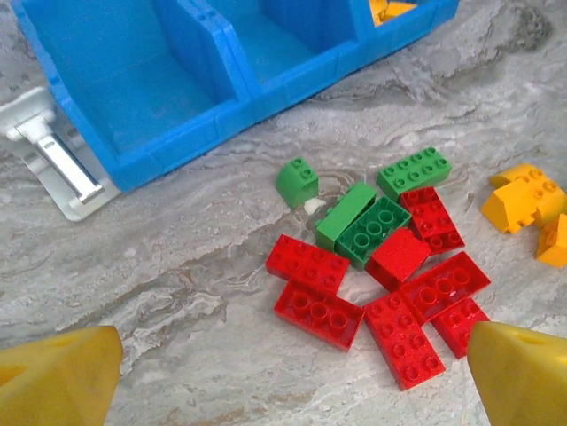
If a robot told to pick up whichever of the white bracket or the small green brick at [423, 169] is on the left grabbed the wrong one, which did it grab? -> the small green brick
Which direction, right or left, must x grow across the image so that the white bracket gets a smaller x than the small green brick at [423, 169]? -> right
